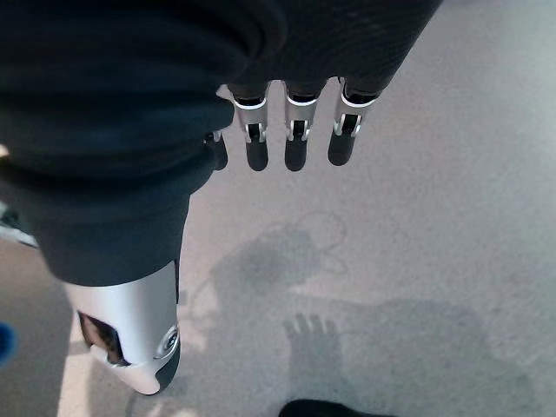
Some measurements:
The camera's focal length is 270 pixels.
Give me the range from the camera to pixel (281,307). Round it.
=> 20 inches
Not the pixel distance, the real one: how far is pixel (442,377) from pixel (230,41)? Round it.
=> 21 inches
Let me know the depth of pixel (83,254). Round it.
=> 5 inches
camera to pixel (442,377) distance pls
Round it.
=> 17 inches
Range to pixel (180,196)? Round it.
=> 3 inches
Pick the farther one: pixel (459,321) or pixel (230,41).
=> pixel (459,321)
How far off is pixel (309,225) from whoever took this picture? Round it.
=> 22 inches
